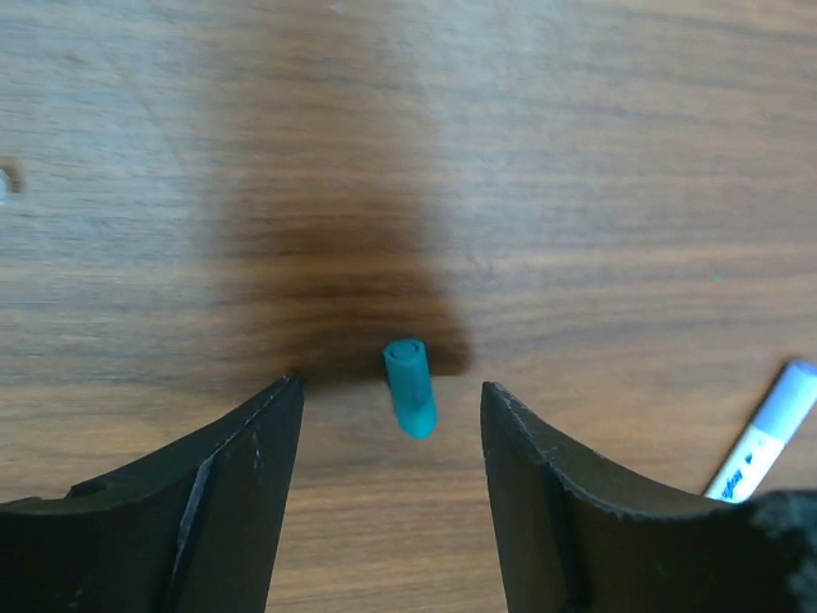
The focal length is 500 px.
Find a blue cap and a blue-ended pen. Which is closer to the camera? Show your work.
Blue cap: pixel (406, 360), depth ≈ 14.5 cm
Blue-ended pen: pixel (789, 401), depth ≈ 18.9 cm
Comparison: 14.5 < 18.9
Closer to the camera: blue cap
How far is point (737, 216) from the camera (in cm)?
15.1
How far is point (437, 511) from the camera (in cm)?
19.2
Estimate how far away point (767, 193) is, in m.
0.149
